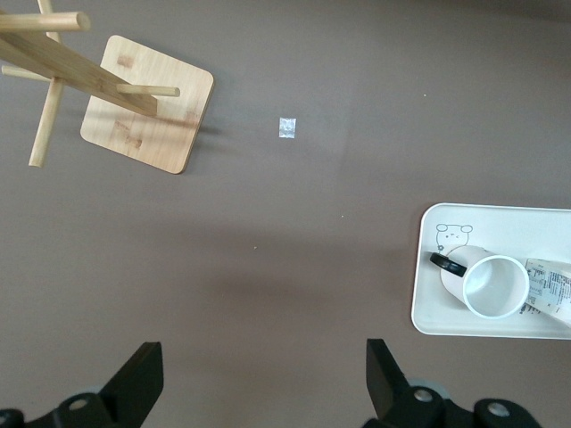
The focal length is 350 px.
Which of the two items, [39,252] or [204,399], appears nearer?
[39,252]

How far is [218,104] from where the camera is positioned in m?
0.52

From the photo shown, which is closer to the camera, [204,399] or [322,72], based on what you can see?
[322,72]

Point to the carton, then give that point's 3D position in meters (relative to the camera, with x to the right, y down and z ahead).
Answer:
[550, 289], at (0.383, 0.104, 0.500)

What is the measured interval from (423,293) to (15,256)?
0.66 meters

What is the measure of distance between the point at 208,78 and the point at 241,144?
0.347ft

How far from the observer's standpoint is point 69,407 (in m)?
0.10

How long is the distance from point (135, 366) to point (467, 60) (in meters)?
0.59

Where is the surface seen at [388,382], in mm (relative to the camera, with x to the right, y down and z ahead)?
(33, 55, 115)

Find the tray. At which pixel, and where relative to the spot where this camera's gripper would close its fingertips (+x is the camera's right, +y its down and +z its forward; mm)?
(428, 268), offset (238, 20, 395)

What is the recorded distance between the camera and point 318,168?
53.6cm

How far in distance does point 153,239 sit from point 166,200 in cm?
6.6

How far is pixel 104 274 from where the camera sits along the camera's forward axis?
548mm

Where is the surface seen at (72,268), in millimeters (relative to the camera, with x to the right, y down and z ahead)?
(-343, 81, 546)

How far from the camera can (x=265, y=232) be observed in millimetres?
547

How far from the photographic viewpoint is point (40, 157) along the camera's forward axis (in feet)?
0.93

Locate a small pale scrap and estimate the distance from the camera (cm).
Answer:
[287, 129], 52.7 cm

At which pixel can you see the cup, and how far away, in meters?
(492,285), 0.555 meters

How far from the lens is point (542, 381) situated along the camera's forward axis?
1.942ft

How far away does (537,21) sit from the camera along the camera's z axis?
51.7 cm
